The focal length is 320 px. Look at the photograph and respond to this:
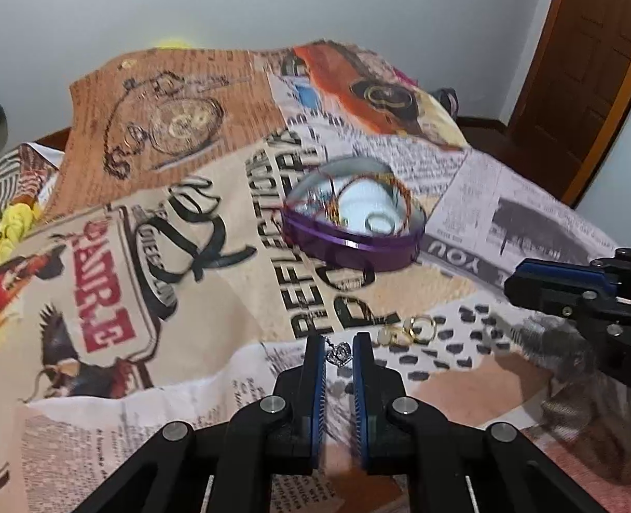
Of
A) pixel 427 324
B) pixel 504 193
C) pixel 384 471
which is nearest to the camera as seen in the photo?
pixel 384 471

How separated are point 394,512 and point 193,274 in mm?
181

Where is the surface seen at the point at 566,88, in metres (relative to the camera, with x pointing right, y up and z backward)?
(1.452, 1.020, -1.245)

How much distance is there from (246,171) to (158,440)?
0.825 feet

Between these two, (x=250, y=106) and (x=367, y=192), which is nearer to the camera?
(x=367, y=192)

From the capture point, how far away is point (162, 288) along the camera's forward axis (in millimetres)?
218

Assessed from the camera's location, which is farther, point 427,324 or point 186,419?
point 427,324

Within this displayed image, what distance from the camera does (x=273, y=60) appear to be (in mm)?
678

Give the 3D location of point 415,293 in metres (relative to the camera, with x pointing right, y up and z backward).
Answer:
(0.067, -0.025, -0.208)

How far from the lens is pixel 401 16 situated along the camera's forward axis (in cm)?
119.0

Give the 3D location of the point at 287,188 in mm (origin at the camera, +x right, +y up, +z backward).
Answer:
(-24, 58, -267)

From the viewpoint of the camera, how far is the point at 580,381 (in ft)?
0.425

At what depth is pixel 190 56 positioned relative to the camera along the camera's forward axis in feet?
1.904

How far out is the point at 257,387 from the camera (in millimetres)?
143

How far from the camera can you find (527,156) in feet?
5.585

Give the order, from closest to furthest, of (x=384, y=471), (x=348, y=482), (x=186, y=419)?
(x=384, y=471) < (x=348, y=482) < (x=186, y=419)

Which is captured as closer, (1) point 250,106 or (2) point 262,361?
(2) point 262,361

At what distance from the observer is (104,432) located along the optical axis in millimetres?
125

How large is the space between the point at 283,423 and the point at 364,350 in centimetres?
4.2

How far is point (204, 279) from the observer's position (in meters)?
0.198

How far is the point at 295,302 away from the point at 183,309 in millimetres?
73

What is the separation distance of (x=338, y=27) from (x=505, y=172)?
1.285 meters

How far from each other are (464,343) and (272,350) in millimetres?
116
